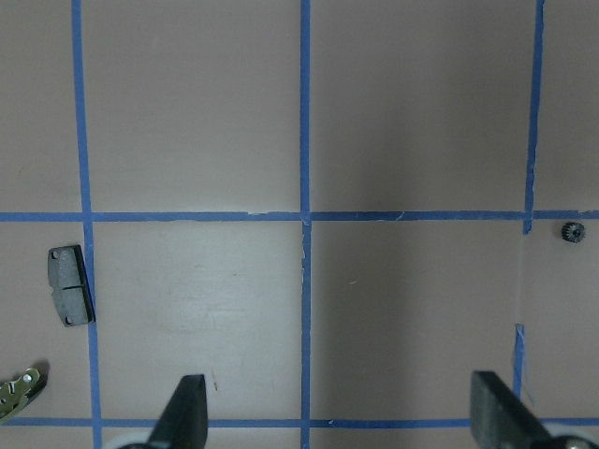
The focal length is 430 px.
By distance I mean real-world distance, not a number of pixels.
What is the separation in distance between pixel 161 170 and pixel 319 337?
25.3cm

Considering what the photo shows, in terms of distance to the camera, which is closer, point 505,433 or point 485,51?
point 505,433

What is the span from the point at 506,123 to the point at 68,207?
1.580ft

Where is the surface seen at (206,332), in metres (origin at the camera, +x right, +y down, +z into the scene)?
(-0.108, 0.120, 0.488)

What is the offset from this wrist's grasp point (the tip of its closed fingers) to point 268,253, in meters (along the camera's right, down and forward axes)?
(-0.050, -0.028, 0.318)

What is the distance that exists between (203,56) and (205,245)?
20.1cm

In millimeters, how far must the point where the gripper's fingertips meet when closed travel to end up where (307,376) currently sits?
352

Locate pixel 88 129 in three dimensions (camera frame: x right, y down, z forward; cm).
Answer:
(-22.9, -10.4, 46.5)

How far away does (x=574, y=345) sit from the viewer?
1.606 ft

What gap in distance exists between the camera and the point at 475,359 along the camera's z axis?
0.491 meters

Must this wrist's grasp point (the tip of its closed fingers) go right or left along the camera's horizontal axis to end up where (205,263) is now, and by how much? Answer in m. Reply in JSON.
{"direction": "left", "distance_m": 0.119}

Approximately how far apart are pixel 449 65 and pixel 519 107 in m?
0.088

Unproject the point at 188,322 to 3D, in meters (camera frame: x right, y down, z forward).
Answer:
(-0.127, 0.108, 0.487)

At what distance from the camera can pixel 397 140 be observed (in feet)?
1.525

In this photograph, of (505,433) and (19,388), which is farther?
(19,388)

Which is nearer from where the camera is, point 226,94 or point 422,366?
point 226,94

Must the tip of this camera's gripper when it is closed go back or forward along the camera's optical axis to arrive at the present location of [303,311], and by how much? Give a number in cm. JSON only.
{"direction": "forward", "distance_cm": 32.5}

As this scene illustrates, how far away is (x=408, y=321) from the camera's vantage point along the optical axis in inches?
19.16

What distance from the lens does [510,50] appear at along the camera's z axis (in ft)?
1.491

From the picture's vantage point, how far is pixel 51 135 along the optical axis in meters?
0.466

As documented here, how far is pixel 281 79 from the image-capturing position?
45.8 cm

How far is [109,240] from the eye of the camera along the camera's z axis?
1.568 feet

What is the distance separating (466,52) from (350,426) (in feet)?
1.414

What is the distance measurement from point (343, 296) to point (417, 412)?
6.35 inches

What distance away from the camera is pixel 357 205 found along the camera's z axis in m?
0.472
